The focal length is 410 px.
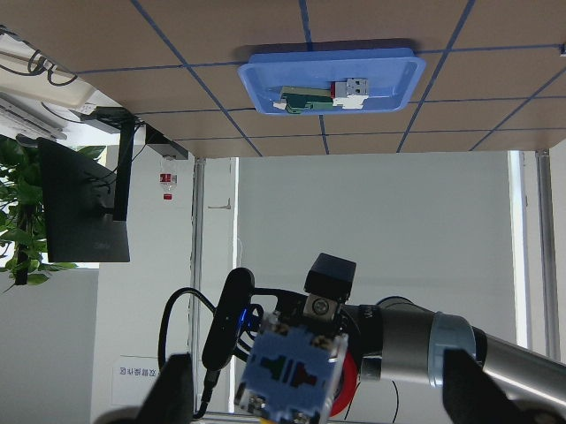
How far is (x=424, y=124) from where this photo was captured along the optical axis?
111.5 centimetres

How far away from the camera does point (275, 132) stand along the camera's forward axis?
119.0cm

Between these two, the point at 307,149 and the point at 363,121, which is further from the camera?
the point at 307,149

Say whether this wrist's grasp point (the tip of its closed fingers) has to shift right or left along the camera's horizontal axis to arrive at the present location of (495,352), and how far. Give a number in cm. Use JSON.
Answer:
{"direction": "right", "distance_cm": 25.1}

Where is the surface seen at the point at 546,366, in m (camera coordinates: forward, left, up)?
(0.516, -0.328, -0.200)

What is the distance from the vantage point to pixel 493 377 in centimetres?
50.8

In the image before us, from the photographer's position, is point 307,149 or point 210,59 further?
point 307,149

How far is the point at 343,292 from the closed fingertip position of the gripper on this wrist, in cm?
7.7

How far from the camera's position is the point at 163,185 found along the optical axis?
4.807 feet

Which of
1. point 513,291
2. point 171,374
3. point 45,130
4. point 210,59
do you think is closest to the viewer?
point 171,374

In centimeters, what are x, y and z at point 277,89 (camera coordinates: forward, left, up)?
(88.1, 2.4, 25.8)

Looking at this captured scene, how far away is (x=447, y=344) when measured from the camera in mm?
406

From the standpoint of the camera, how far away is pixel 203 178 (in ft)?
4.787

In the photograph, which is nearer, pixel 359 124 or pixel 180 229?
pixel 359 124

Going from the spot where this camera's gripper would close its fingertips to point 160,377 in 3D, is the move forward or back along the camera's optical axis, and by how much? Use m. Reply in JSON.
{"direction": "back", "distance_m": 0.034}

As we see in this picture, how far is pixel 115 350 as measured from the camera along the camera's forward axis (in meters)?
2.430

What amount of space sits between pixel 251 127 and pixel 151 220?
1521mm

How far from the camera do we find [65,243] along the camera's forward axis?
1031 mm

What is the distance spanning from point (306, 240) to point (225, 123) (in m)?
1.349

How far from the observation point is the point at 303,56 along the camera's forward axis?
71.9cm

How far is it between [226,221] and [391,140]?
1405 millimetres

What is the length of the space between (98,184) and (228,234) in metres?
1.247

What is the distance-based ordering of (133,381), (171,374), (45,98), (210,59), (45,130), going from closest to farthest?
(171,374)
(210,59)
(45,98)
(45,130)
(133,381)

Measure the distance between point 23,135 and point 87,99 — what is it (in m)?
0.527

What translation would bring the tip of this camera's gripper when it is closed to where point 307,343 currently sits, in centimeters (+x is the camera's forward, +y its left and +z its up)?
(-0.9, 0.4, 1.1)

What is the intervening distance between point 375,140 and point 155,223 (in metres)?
1.622

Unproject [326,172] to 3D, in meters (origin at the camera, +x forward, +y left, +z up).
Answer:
(2.366, -0.223, 0.211)
